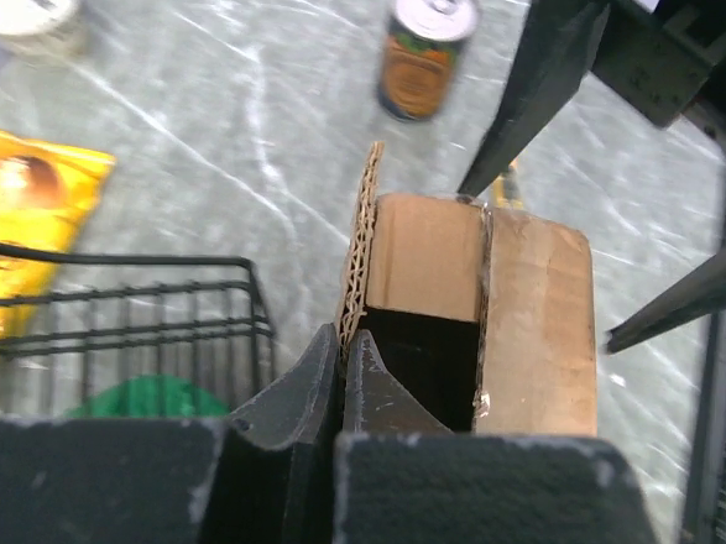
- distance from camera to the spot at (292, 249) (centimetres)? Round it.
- 43 cm, roughly.
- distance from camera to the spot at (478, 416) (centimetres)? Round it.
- 17 cm, roughly.
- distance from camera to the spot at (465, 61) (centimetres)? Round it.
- 52 cm, roughly.
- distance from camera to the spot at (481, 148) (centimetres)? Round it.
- 19 cm, roughly.
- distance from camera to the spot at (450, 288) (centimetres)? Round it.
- 19 cm, roughly.
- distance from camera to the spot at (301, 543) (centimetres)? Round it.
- 7 cm, roughly.
